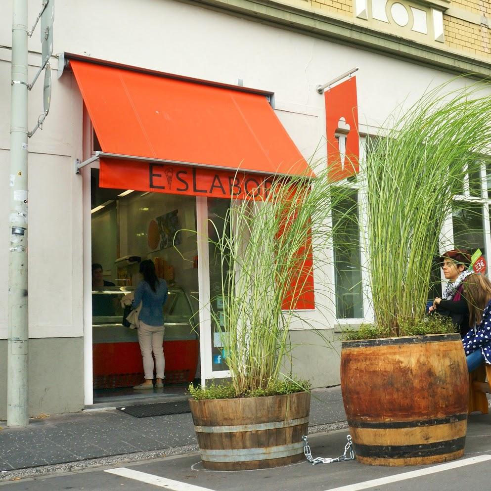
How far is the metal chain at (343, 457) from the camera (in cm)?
462.5
